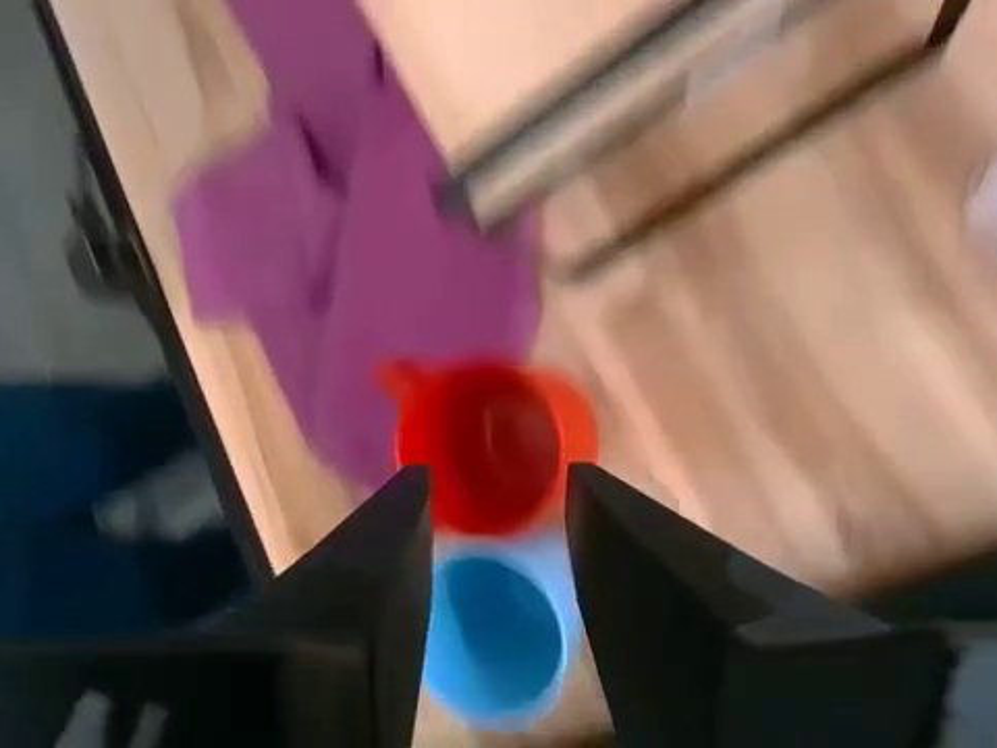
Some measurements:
- The red mug closer than 20 in to the fingertips?
- Yes
